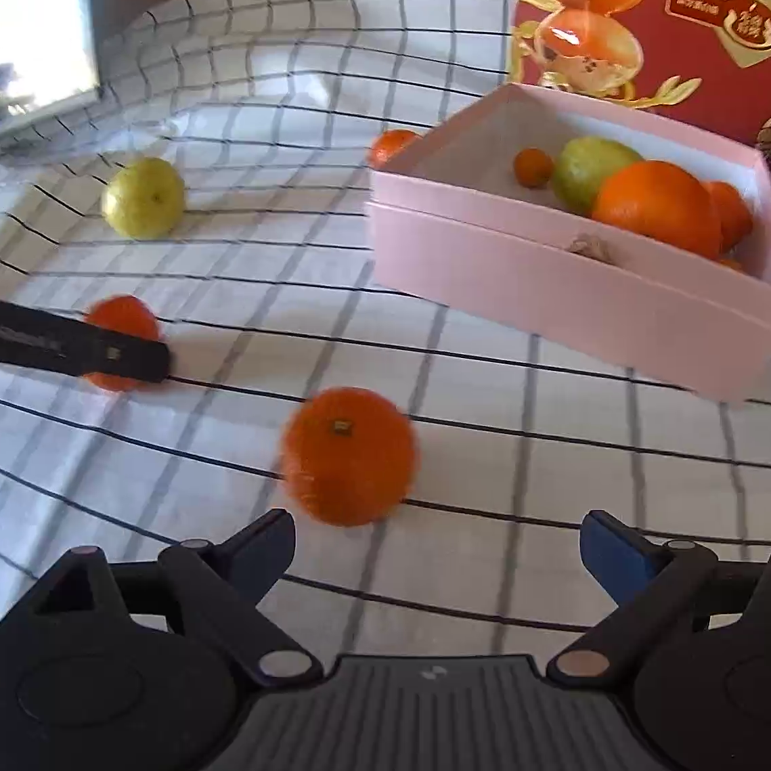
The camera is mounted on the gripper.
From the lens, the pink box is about 22.1 cm away.
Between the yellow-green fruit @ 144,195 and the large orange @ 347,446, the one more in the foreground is the large orange.
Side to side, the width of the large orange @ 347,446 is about 4.6 cm.
